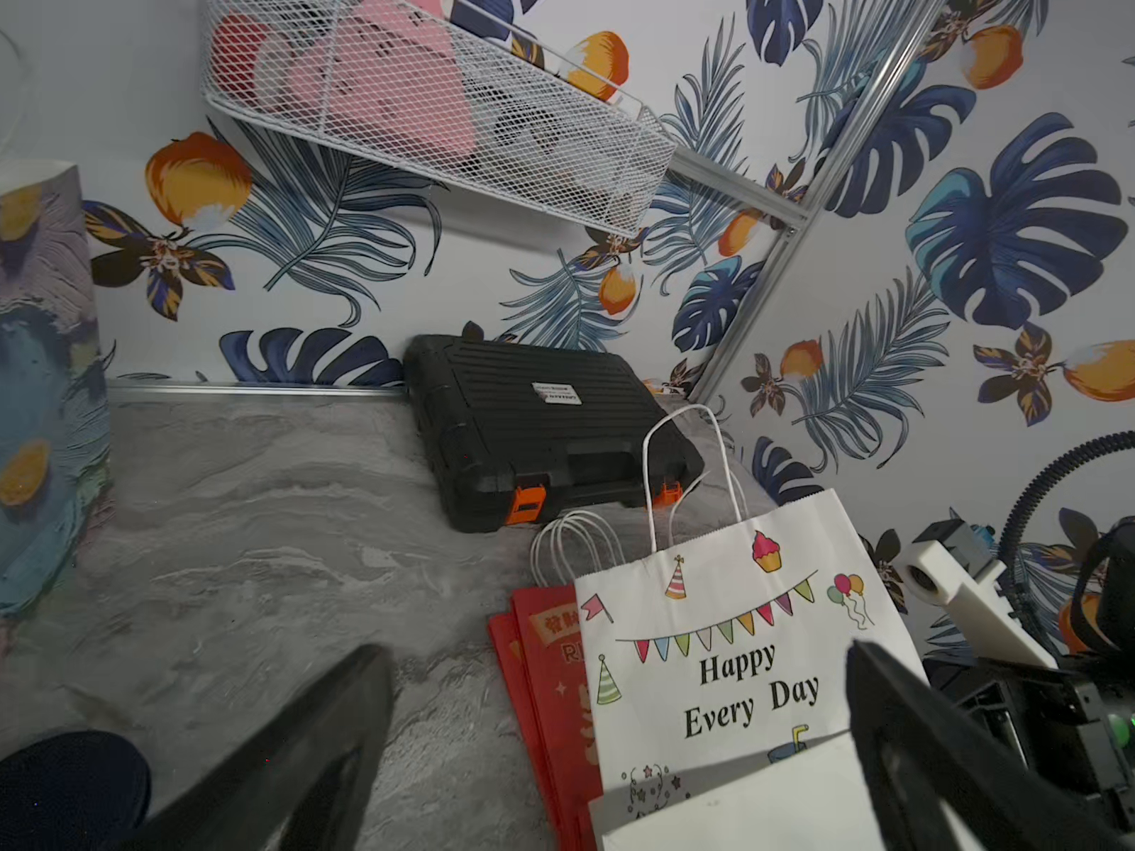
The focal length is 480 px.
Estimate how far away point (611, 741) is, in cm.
28.5
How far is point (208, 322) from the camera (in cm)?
50.4
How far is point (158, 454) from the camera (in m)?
0.433
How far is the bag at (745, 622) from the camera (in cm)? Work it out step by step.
Actual span ≈ 19.6 cm
Endpoints: (590, 687), (875, 568)
Apparent span = √((875 − 590)² + (687 − 568)²) = 309 px
Depth = focal length × actual span ÷ apparent span = 480 × 19.6 ÷ 309 = 30.4 cm
